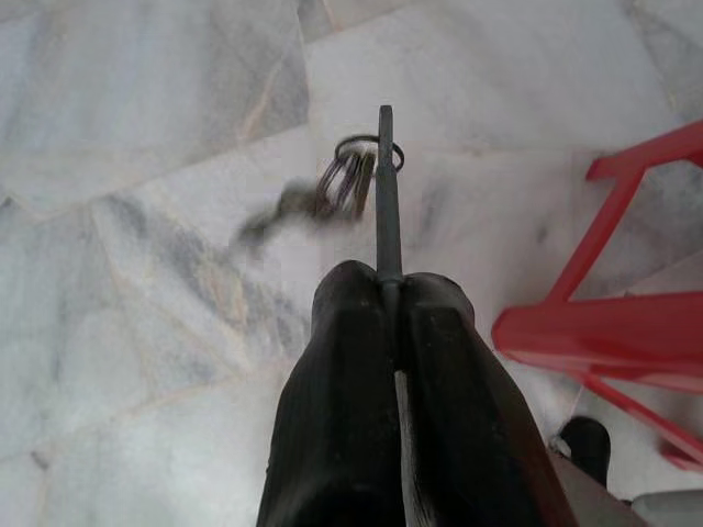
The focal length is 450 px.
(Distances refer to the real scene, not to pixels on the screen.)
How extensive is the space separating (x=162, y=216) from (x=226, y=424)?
1.068ft

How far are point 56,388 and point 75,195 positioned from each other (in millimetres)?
291

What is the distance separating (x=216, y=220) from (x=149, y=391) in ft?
0.89

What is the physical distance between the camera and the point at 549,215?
0.67 metres

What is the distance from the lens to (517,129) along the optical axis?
0.69 m

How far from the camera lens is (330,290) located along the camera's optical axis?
0.09 m

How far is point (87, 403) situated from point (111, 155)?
0.38 meters

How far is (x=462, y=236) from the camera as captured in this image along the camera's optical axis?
26.18 inches

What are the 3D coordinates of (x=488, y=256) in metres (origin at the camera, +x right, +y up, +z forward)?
(0.200, 0.010, 0.662)

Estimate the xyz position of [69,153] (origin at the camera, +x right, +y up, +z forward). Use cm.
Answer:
(-44.9, 17.3, 68.9)

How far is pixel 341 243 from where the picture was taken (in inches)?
26.11

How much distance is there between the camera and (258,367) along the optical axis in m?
0.65

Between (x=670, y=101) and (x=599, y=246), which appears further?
(x=670, y=101)

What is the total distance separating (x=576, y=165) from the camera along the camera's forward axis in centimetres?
67.8

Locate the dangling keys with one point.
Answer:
(328, 193)

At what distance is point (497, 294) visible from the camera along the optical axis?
2.148ft
